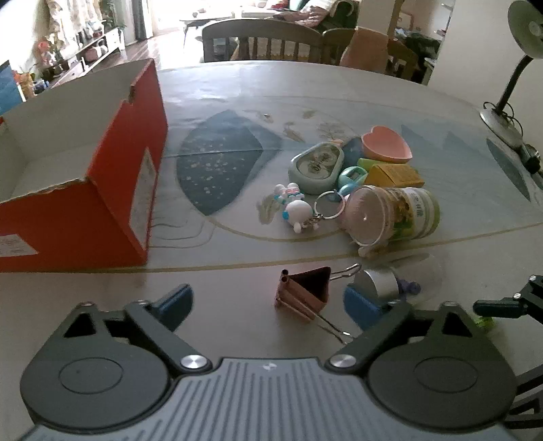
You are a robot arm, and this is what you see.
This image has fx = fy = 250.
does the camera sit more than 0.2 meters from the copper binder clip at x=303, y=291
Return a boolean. False
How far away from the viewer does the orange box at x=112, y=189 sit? 0.14 meters
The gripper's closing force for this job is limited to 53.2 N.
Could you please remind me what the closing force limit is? 53.2 N
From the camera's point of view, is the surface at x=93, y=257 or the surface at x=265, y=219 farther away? The surface at x=265, y=219
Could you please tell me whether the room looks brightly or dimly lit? The room looks brightly lit.
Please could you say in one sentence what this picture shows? It shows a dark two-fingered gripper over a grey table, facing a copper-coloured binder clip, with a red-sided box and assorted small items around it.
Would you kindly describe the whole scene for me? A copper-coloured binder clip lies on a pale grey tabletop between two dark gripper fingers, with a cluster of small items such as a tape roll and a patterned cylinder behind it. A red-sided box with a white interior stands on the left. Wooden chairs are visible beyond the far edge of the table, and part of a lamp shows at the upper right.
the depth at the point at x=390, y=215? 0.16 meters
